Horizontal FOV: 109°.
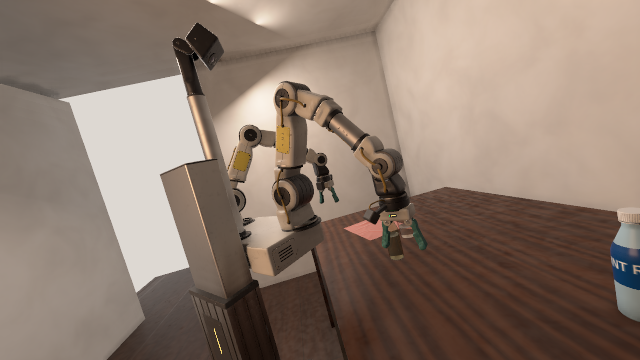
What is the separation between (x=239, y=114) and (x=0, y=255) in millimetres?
1872

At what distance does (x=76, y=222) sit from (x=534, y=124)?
333.7 centimetres

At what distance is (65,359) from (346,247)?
87.75 inches

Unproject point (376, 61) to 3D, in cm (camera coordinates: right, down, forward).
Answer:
(60.4, -126.7, 246.9)

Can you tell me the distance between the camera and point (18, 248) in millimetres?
1553

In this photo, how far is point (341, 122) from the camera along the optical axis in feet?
1.808

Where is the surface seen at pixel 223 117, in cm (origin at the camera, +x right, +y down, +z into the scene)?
(-96.8, -62.7, 231.8)

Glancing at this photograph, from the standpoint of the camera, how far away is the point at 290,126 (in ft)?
2.050

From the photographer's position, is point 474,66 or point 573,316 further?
point 474,66

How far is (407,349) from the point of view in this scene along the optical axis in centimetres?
51.7

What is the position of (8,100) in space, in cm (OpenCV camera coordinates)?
(-232.3, -59.3, 172.3)

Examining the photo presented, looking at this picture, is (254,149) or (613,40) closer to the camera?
(613,40)

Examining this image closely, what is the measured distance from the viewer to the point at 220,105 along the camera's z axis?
2.306m

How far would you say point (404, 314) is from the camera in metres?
0.620

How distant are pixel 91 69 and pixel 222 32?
3.692ft

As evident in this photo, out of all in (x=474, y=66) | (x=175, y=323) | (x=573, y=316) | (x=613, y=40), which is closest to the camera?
(x=573, y=316)

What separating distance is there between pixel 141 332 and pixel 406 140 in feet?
10.542

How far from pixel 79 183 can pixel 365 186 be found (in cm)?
273.7

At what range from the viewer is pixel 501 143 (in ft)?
4.430

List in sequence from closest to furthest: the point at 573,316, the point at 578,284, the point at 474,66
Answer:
the point at 573,316, the point at 578,284, the point at 474,66

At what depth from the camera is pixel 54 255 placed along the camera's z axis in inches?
69.15

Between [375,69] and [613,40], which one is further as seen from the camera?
[375,69]

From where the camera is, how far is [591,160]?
0.967 meters
